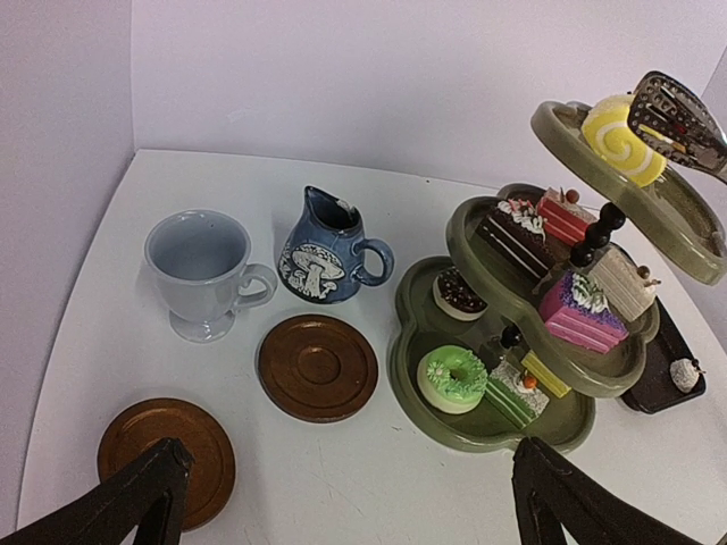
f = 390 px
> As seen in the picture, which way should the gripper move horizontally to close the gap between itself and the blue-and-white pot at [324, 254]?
Left
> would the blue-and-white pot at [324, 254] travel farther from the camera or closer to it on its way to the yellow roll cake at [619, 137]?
Closer
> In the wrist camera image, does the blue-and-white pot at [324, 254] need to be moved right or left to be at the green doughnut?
Right
